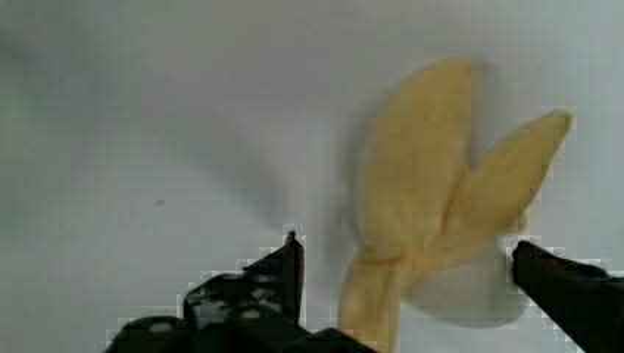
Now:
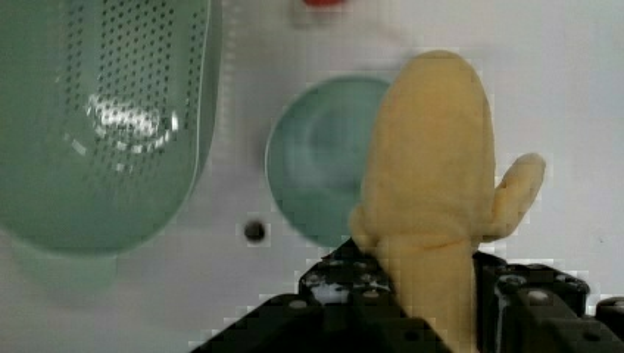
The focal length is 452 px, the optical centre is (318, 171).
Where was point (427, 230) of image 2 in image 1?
moved
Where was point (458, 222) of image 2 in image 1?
moved
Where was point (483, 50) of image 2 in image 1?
out of view
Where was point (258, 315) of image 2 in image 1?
on the gripper
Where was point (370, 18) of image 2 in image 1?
out of view
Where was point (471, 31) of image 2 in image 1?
out of view
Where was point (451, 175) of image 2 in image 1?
moved
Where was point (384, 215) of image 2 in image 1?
moved
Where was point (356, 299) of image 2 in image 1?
on the gripper
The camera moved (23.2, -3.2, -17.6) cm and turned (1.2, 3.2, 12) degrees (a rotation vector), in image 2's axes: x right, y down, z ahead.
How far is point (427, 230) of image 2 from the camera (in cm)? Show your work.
Same point in image 1: it moved, so can't triangulate
Depth by eye ≈ 14.9 cm
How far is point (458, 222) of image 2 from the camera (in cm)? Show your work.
Same point in image 1: it moved, so can't triangulate
Depth by eye ≈ 15.2 cm
